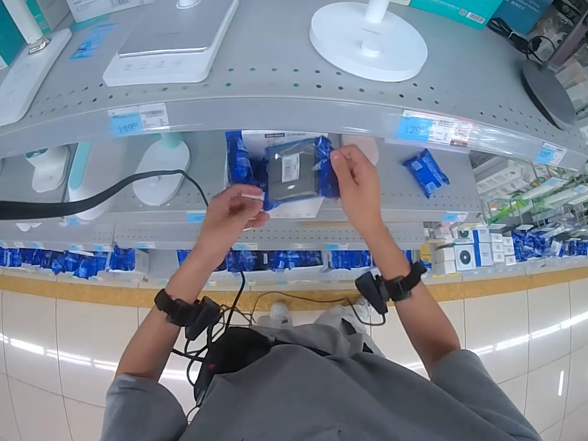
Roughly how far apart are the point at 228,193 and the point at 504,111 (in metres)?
0.45

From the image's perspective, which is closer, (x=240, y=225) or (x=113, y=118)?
(x=113, y=118)

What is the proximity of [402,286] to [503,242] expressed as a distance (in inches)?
54.59

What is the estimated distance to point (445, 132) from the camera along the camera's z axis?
34.8 centimetres

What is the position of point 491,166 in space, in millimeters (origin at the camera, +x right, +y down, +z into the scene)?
(589, -170, 755)

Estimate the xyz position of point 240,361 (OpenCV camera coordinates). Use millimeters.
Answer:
(-94, 239, 468)

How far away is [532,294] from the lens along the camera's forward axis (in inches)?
61.24

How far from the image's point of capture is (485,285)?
4.983ft

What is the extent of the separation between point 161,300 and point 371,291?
31.3 cm

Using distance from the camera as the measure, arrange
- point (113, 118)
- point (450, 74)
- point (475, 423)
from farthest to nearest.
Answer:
point (450, 74)
point (113, 118)
point (475, 423)

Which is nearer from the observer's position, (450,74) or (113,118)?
(113,118)

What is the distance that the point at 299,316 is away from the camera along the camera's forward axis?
1.41 meters

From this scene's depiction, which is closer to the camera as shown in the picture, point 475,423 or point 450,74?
point 475,423

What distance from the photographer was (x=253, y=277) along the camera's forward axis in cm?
130.8

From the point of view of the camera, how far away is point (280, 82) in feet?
1.05

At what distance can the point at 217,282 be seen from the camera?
54.07 inches

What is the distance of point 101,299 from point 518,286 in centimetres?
261.0

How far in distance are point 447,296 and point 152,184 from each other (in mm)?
1593

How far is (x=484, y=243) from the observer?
1.39m

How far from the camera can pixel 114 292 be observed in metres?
1.42

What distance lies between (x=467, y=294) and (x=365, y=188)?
1.54 m

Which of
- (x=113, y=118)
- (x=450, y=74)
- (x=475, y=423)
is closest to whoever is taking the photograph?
(x=475, y=423)

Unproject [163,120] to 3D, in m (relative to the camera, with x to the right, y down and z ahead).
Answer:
(-0.157, -0.120, 0.325)
